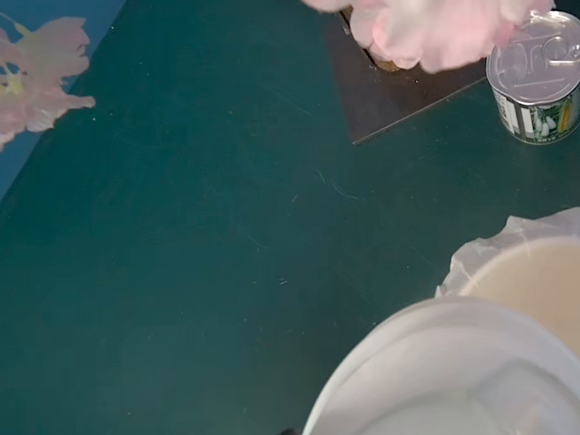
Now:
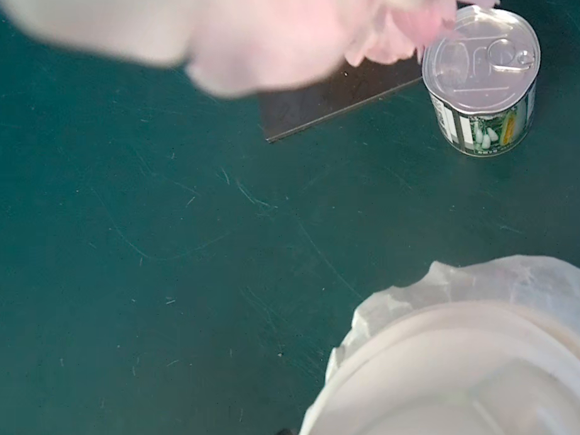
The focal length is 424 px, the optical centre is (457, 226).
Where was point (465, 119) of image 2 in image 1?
[525, 110]
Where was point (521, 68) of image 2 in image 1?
[574, 60]
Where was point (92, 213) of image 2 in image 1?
[217, 213]
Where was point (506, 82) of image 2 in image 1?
[561, 74]
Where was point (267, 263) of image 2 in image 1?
[359, 247]
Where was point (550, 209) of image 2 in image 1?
out of view
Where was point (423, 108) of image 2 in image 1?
[487, 105]
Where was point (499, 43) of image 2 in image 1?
[553, 40]
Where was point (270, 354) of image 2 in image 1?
[365, 323]
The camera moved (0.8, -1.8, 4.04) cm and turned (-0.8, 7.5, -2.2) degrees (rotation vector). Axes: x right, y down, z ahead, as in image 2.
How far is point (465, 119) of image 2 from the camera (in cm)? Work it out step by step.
Match in image 1: (525, 110)
Lens distortion: small, but non-square pixels can throw off triangulation
Estimated depth ≈ 27.3 cm
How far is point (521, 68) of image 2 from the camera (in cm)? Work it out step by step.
Match in image 1: (574, 60)
Lens distortion: small, but non-square pixels can throw off triangulation
Estimated depth ≈ 27.2 cm
